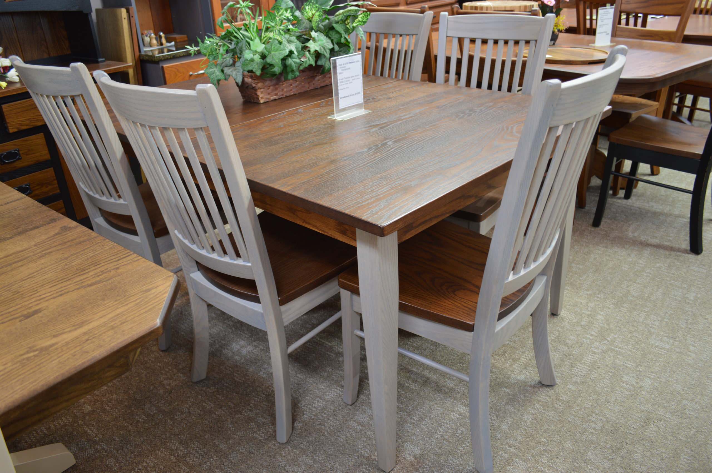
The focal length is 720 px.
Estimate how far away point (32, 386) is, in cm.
118.6
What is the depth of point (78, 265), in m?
1.430
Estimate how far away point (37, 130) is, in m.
3.061
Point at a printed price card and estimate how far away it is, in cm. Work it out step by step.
Location: (347, 86)
Opposite edges: (347, 54), (347, 119)
Apparent span = 119 - 54 = 65 px
Actual span ≈ 20.3 cm
Distance from the camera = focal length × actual span / apparent span = 720 × 20.3 / 65 = 224.9 cm
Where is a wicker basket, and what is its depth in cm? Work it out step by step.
Location: (281, 85)
Opposite edges: (240, 92), (330, 77)
Apparent span = √((330 - 240)² + (92 - 77)²) = 91 px
Actual span ≈ 32.2 cm
Distance from the camera = focal length × actual span / apparent span = 720 × 32.2 / 91 = 254.8 cm
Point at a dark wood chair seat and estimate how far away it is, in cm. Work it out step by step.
Location: (441, 276)
Opposite edges: (339, 276), (527, 286)
Apparent span = √((527 - 339)² + (286 - 276)²) = 188 px
Actual span ≈ 51.5 cm
Distance from the camera = focal length × actual span / apparent span = 720 × 51.5 / 188 = 197.2 cm
